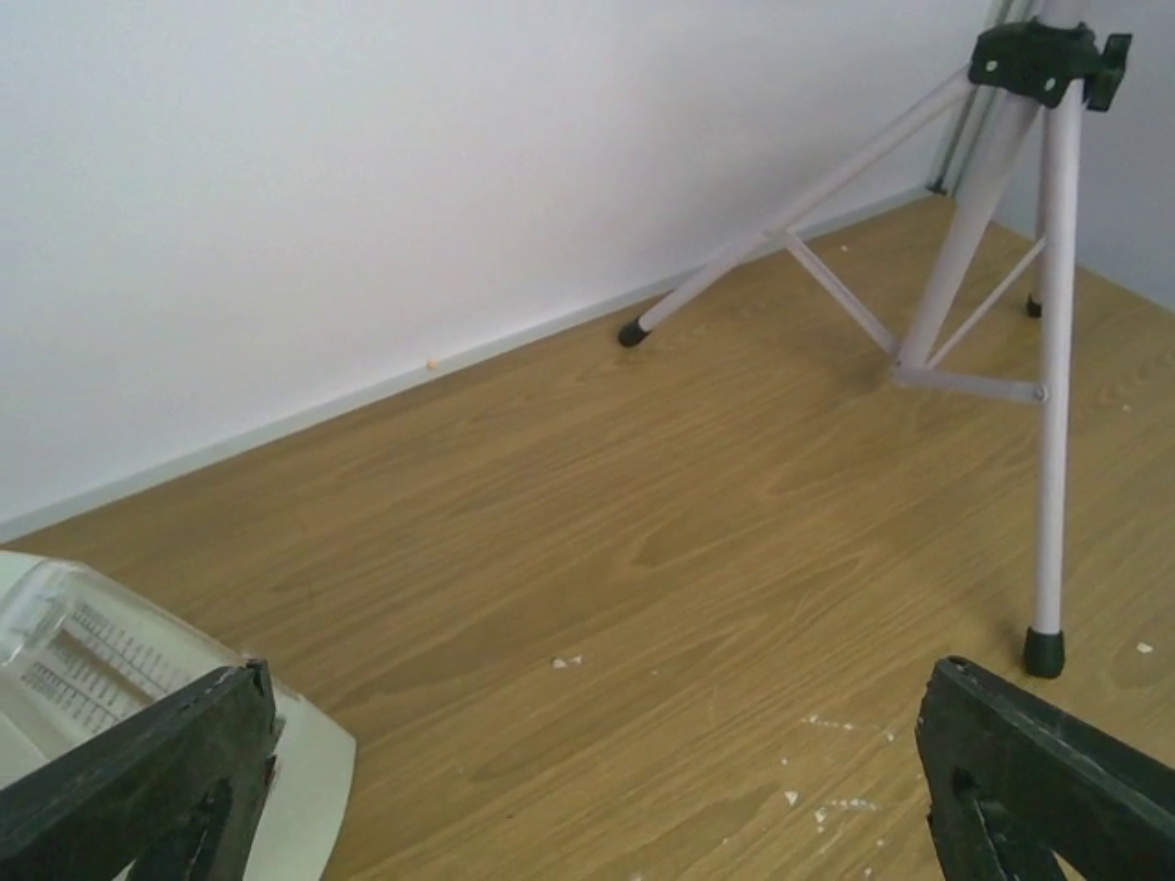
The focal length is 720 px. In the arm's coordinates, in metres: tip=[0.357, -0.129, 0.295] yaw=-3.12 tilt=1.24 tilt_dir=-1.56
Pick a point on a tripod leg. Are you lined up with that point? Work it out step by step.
Tripod leg: at (957, 87)
Going straight down, the gripper lands: below the picture
Error right in the picture ≈ 0.202 m
Error up in the picture ≈ 0.365 m
Picture right, in the arm's axes = (cos(yaw), sin(yaw)) = (cos(-3.12), sin(-3.12)) = (-1.000, -0.022)
Picture up, in the arm's axes = (-sin(yaw), cos(yaw)) = (0.022, -1.000)
Move = error right × picture right + error up × picture up = 0.202 × (-1.000, -0.022) + 0.365 × (0.022, -1.000) = (-0.194, -0.369) m
New position = tip + move = (0.357, -0.129) + (-0.194, -0.369) = (0.163, -0.498) m
Length of the move = √((-0.194)² + (-0.369)²) = 0.417 m
Lined up (within 0.02 m)? 0.417 ≥ 0.02, so no
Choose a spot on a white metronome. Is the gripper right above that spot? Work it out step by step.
White metronome: at (92, 652)
Going straight down, the gripper lands: below the picture
Error right in the picture ≈ -0.154 m
Error up in the picture ≈ 0.070 m
Picture right, in the arm's axes = (cos(yaw), sin(yaw)) = (cos(-3.12), sin(-3.12)) = (-1.000, -0.022)
Picture up, in the arm's axes = (-sin(yaw), cos(yaw)) = (0.022, -1.000)
Move = error right × picture right + error up × picture up = -0.154 × (-1.000, -0.022) + 0.070 × (0.022, -1.000) = (0.156, -0.067) m
New position = tip + move = (0.357, -0.129) + (0.156, -0.067) = (0.513, -0.196) m
Length of the move = √(0.156² + (-0.067)²) = 0.170 m
Lined up (within 0.02 m)? 0.170 ≥ 0.02, so no
